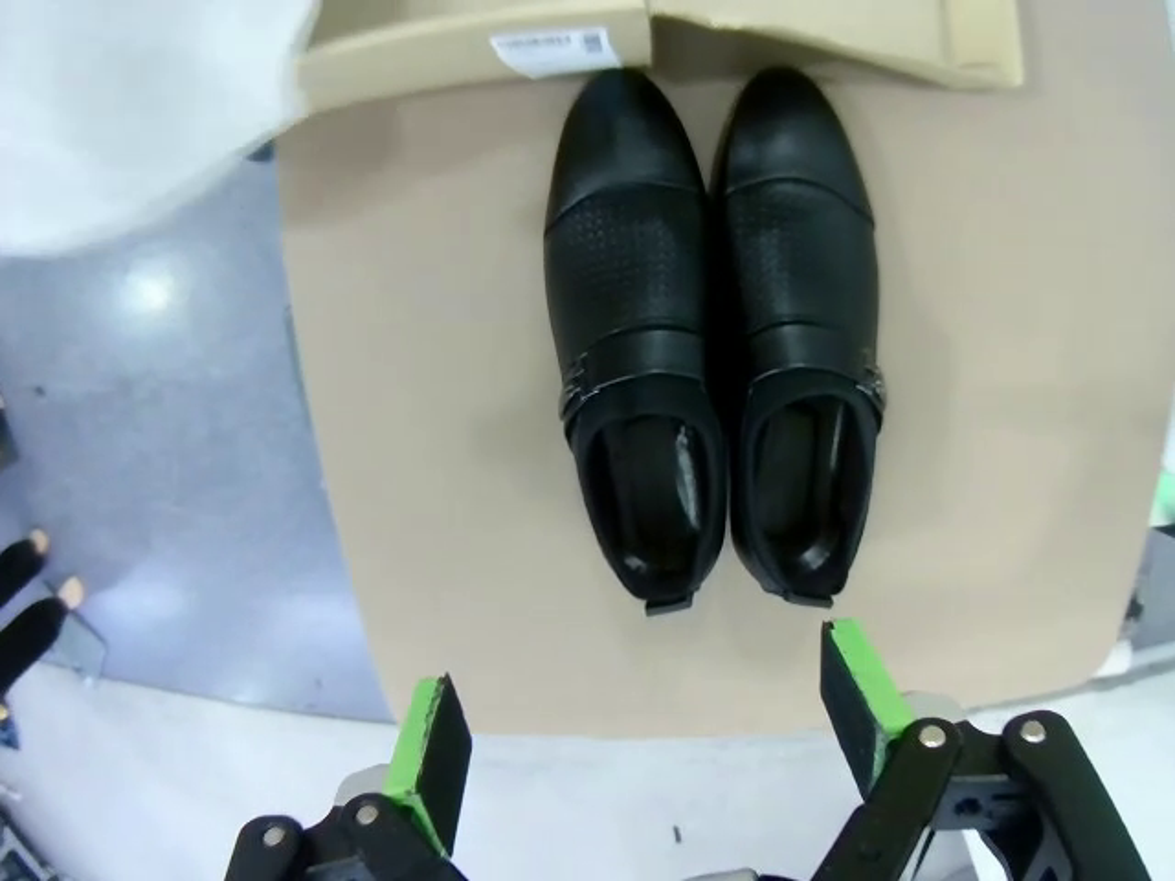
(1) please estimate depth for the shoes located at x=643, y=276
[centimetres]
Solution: 29.7 centimetres
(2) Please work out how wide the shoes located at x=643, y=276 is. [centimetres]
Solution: 8.4 centimetres
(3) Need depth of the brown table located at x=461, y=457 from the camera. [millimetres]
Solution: 405 millimetres
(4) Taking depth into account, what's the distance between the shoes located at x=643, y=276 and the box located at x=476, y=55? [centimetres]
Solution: 13.5 centimetres
